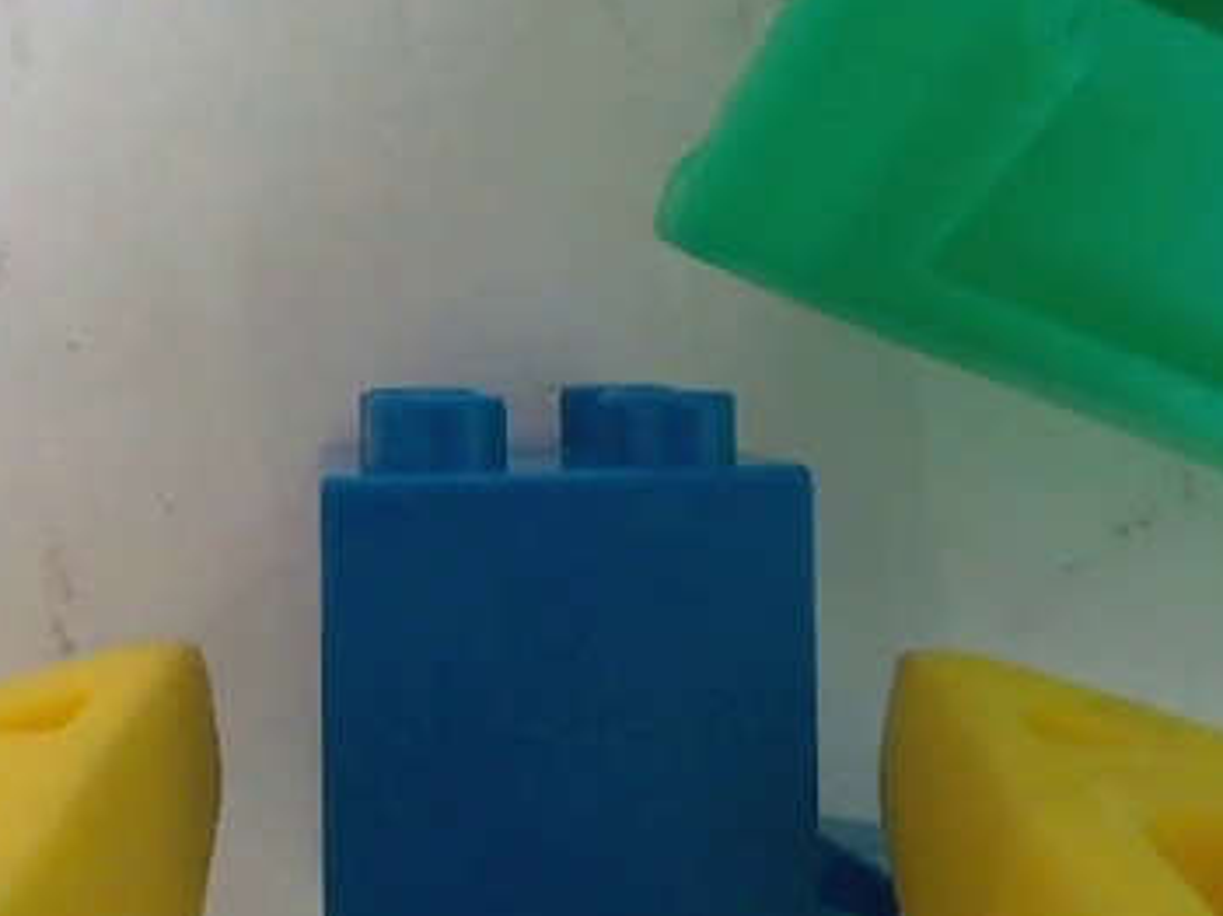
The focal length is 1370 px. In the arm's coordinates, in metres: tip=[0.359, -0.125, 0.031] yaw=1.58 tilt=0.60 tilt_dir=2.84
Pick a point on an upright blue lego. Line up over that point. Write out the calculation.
Upright blue lego: at (567, 781)
Spot straight below the gripper: (550, 717)
Gap right in the picture ≈ -0.001 m
Gap up in the picture ≈ -0.001 m
Picture right, in the arm's axes = (cos(yaw), sin(yaw)) = (cos(1.58), sin(1.58)) = (-0.009, 1.000)
Picture up, in the arm's axes = (-sin(yaw), cos(yaw)) = (-1.000, -0.009)
Move = gap right * picture right + gap up * picture up = -0.001 * (-0.009, 1.000) + (-0.001) * (-1.000, -0.009) = (0.001, -0.001) m
Goal = tip + move = (0.359, -0.125) + (0.001, -0.001) = (0.360, -0.126) m
Distance to move = sqrt(0.001^2 + (-0.001)^2) = 0.001 m
Lined up before the move (within 0.02 m)? 0.001 < 0.02, so yes
